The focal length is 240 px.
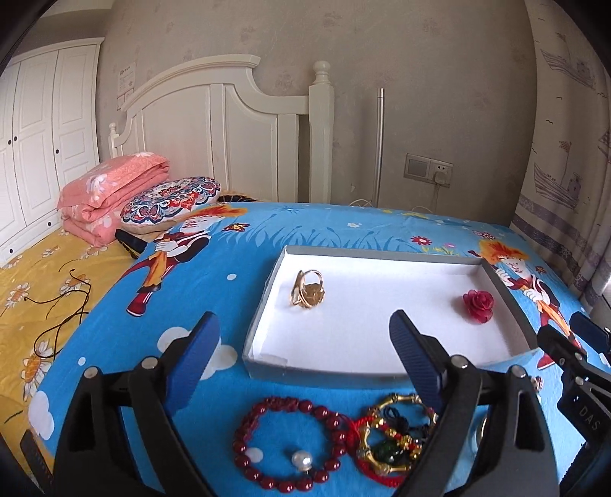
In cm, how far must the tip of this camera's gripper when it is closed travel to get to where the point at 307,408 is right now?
8.3

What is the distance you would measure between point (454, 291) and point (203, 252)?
0.37 m

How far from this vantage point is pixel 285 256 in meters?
0.30

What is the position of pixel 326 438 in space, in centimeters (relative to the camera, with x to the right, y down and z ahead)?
(1.6, 13.5, 13.1)

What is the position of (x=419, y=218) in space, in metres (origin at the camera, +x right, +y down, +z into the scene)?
(0.252, -0.074, 0.468)

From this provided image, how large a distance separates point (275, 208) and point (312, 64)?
62.4cm

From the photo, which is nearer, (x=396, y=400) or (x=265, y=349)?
(x=396, y=400)

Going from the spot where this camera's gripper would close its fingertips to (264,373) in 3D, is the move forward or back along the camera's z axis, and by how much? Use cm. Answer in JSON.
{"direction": "forward", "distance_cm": 3.4}

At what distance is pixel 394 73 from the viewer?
23.17 inches

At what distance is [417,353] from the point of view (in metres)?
0.08

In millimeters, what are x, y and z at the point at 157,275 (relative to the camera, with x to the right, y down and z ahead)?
(-215, 35, 295)

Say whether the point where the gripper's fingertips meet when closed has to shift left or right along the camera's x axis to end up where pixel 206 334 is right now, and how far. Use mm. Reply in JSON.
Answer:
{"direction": "left", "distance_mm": 44}

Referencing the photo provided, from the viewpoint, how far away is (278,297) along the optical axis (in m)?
0.26

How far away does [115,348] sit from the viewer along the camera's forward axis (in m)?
0.18

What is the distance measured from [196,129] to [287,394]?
1.09 meters

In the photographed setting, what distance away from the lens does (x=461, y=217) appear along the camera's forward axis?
742mm

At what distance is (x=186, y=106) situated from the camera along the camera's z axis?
2.760 feet

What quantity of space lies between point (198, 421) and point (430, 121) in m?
0.92

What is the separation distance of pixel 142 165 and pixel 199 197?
0.55 meters

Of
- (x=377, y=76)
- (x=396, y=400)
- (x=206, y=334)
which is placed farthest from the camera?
(x=377, y=76)

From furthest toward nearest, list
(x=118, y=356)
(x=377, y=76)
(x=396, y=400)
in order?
(x=377, y=76) > (x=118, y=356) > (x=396, y=400)

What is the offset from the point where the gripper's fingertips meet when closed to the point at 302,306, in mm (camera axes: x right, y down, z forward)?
(-2, 23, 117)

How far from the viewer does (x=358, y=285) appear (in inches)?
10.83

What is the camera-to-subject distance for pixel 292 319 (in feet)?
0.76

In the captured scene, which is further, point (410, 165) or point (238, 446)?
point (410, 165)

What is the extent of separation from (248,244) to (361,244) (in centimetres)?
18.1
